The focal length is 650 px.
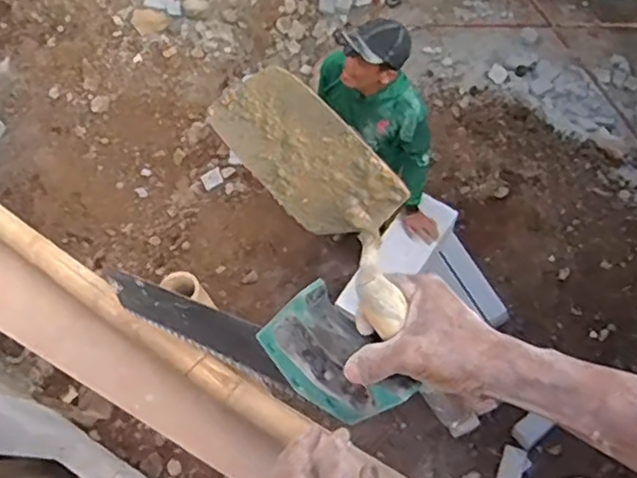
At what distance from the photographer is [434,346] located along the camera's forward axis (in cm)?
44.0

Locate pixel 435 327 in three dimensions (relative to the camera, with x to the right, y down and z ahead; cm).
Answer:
(8.0, 6.1, 44.6)

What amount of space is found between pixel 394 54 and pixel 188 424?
51.86 inches

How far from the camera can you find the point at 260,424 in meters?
1.32

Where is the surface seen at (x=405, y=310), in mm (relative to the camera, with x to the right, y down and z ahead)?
(62, 51, 464)

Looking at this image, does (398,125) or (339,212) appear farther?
(398,125)

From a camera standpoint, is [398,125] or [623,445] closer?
[623,445]

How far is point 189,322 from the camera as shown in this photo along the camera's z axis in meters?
0.73

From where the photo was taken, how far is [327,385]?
536 mm

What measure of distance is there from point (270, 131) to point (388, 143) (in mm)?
2085

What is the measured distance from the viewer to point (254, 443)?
132.7 centimetres

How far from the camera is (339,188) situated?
46.4cm

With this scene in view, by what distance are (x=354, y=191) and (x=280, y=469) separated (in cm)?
21.2

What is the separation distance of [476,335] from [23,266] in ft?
4.32

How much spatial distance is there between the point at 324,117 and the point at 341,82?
1.98 m

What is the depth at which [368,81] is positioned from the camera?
223.5cm

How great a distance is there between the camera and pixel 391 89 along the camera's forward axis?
228.7cm

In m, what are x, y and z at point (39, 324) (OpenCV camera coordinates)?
(-0.624, 0.192, 1.459)

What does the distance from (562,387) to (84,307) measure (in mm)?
1213

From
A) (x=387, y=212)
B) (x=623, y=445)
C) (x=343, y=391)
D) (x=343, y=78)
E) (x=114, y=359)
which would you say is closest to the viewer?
(x=623, y=445)

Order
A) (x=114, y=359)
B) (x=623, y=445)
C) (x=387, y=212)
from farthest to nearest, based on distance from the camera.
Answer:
1. (x=114, y=359)
2. (x=387, y=212)
3. (x=623, y=445)

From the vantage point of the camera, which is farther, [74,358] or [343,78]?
[343,78]

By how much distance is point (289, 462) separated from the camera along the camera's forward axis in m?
0.48
